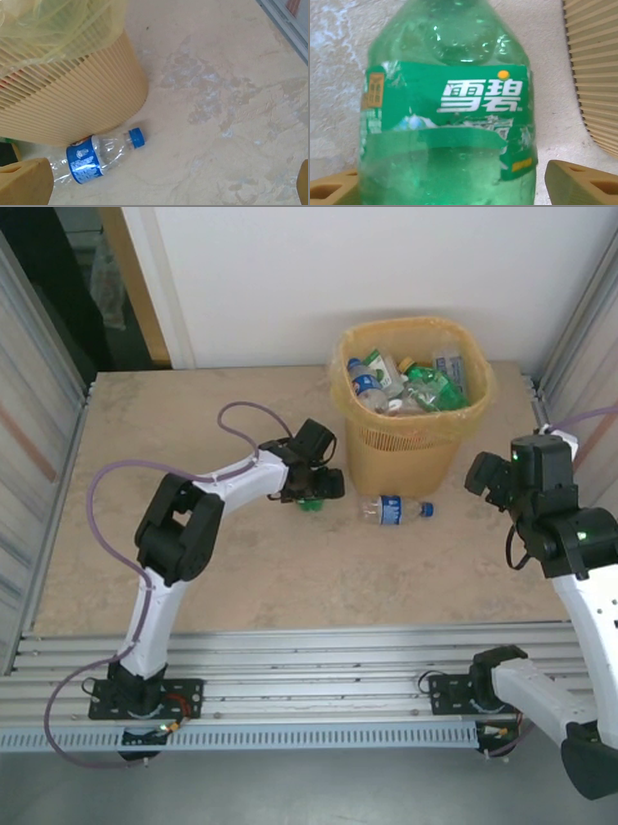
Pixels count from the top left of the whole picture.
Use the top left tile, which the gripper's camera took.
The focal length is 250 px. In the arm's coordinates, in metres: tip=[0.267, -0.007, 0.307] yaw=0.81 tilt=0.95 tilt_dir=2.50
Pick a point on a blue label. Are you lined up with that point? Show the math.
Blue label: at (81, 164)
Going straight down, the gripper lands at: (209, 197)
Gap right in the picture ≈ -0.181 m
Gap up in the picture ≈ 0.041 m
Picture right, in the arm's axes = (cos(yaw), sin(yaw)) = (cos(0.81), sin(0.81)) = (0.689, 0.724)
Picture up, in the arm's axes = (-sin(yaw), cos(yaw)) = (-0.724, 0.689)
Move = gap right × picture right + gap up × picture up = -0.181 × (0.689, 0.724) + 0.041 × (-0.724, 0.689) = (-0.154, -0.103) m
Goal = tip + move = (0.267, -0.007) + (-0.154, -0.103) = (0.113, -0.110) m
Distance to move = √((-0.154)² + (-0.103)²) = 0.185 m
Lined up (within 0.02 m)? 0.185 ≥ 0.02, so no
